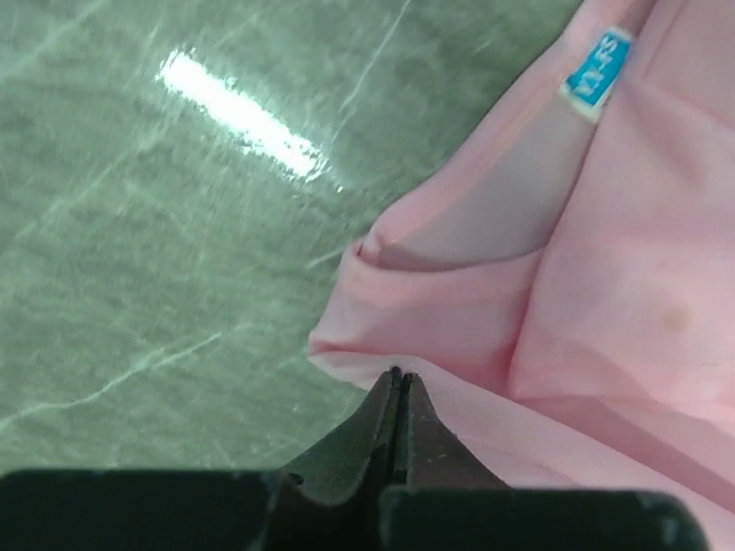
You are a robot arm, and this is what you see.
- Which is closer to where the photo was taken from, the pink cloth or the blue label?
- the blue label
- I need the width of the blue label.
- ~12 mm
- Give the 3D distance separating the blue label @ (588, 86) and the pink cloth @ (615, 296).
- ~77 mm
